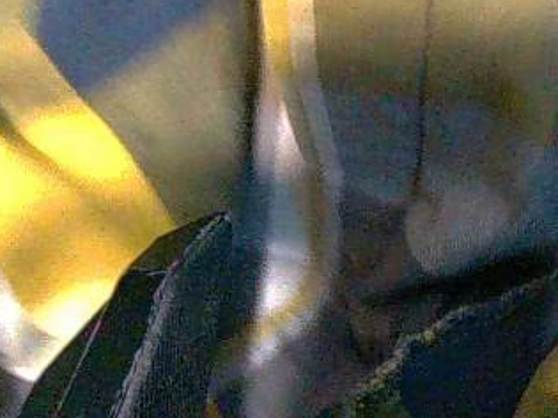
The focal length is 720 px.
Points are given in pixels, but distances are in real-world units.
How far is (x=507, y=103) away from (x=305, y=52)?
3.3 centimetres

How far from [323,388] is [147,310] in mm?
42

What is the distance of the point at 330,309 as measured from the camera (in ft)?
0.382

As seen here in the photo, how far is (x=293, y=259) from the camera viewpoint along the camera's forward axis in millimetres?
116

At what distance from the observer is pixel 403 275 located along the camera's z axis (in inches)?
4.48

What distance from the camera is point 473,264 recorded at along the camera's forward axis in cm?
11.3

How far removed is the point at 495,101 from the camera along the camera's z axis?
0.354 ft

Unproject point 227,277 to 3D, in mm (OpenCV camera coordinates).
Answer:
(-8, 10, 116)

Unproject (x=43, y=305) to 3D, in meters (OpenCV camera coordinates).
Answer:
(-0.036, 0.015, 0.118)

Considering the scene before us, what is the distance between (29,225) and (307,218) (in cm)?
4.1

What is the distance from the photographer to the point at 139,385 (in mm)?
78

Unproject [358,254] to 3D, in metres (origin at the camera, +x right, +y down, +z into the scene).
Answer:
(0.013, 0.007, 0.116)

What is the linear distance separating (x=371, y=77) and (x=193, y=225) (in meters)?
0.034

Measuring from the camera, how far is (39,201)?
0.354 feet

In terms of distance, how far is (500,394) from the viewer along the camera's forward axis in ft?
0.366

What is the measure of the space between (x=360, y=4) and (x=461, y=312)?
0.049m

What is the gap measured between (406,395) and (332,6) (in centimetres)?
6.0

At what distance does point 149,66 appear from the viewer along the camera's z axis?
11.1 cm
